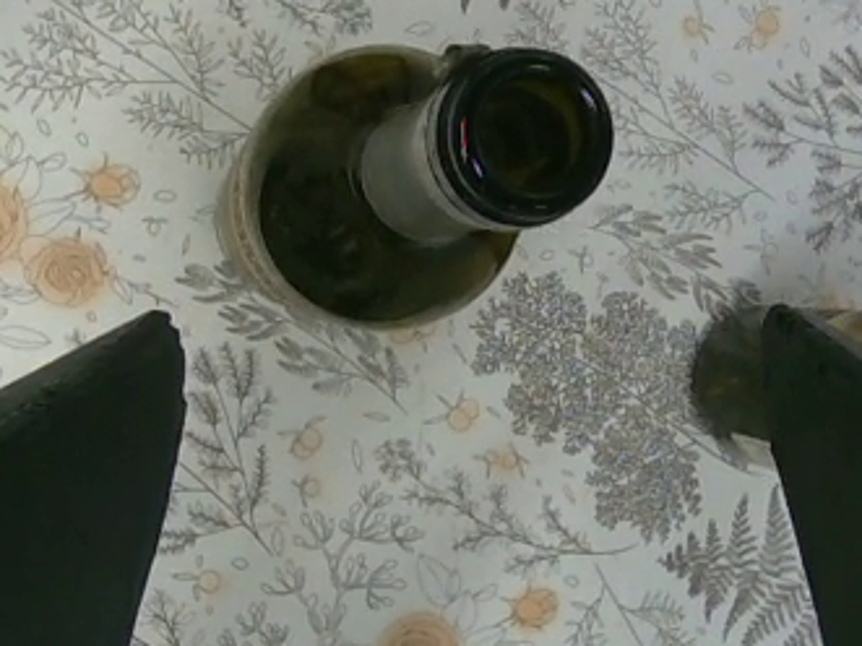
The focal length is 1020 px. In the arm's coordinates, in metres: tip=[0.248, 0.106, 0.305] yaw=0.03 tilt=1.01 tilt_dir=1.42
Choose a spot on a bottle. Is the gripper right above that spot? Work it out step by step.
Bottle: at (384, 183)
Where the gripper would land: (349, 333)
Offset right in the picture: about -0.002 m
Offset up in the picture: about 0.030 m
Picture right, in the arm's axes = (cos(yaw), sin(yaw)) = (cos(0.03), sin(0.03)) = (1.000, 0.030)
Picture up, in the arm's axes = (-sin(yaw), cos(yaw)) = (-0.030, 1.000)
Move = offset right * picture right + offset up * picture up = -0.002 * (1.000, 0.030) + 0.030 * (-0.030, 1.000) = (-0.003, 0.030) m
Target = tip + move = (0.248, 0.106) + (-0.003, 0.030) = (0.245, 0.136) m
Length of the move = sqrt((-0.003)^2 + 0.030^2) = 0.030 m
Lined up (within 0.02 m)? 0.030 >= 0.02, so no
